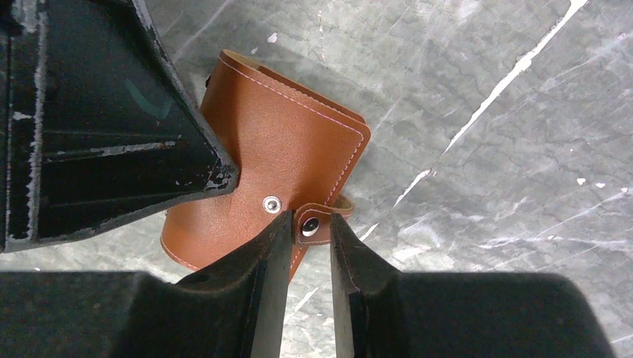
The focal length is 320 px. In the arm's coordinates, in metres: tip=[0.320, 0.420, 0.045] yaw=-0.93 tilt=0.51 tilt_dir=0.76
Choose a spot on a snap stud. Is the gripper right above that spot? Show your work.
Snap stud: pixel (270, 203)
Going straight down, the gripper lands at: (309, 218)
Error right in the image ≈ -0.018 m
Error up in the image ≈ 0.006 m
Image right, in the arm's axes = (cos(yaw), sin(yaw)) = (cos(-0.93), sin(-0.93)) = (0.598, -0.802)
Image up, in the arm's axes = (-sin(yaw), cos(yaw)) = (0.802, 0.598)
Move = error right × image right + error up × image up = -0.018 × (0.598, -0.802) + 0.006 × (0.802, 0.598) = (-0.006, 0.018) m
Goal = tip + move = (0.320, 0.420) + (-0.006, 0.018) = (0.314, 0.438) m
Distance to move = √((-0.006)² + 0.018²) = 0.019 m
Lined up (within 0.02 m)? 0.019 < 0.02, so yes
